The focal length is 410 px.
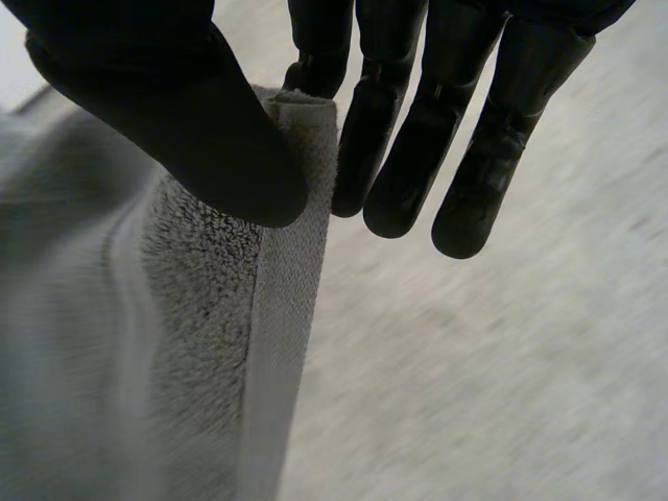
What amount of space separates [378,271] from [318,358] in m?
0.146

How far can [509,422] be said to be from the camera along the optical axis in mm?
488

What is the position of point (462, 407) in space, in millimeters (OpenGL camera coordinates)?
(162, -197, -502)

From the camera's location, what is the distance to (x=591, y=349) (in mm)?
512

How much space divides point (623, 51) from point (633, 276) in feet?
1.378

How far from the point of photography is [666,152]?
2.011 ft

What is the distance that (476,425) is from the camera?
1.613 ft

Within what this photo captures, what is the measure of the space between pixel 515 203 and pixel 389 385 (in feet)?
1.060

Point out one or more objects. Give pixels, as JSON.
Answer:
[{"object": "towel", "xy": [158, 346]}]

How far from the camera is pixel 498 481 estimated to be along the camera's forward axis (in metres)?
0.465

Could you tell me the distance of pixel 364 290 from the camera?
57.8cm

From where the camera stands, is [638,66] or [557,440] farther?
[638,66]

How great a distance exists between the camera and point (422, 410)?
0.505 m

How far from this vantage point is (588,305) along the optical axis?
1.752 feet

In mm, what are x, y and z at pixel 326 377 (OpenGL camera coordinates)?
(-5, -169, -535)

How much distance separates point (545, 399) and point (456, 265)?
7.77 inches
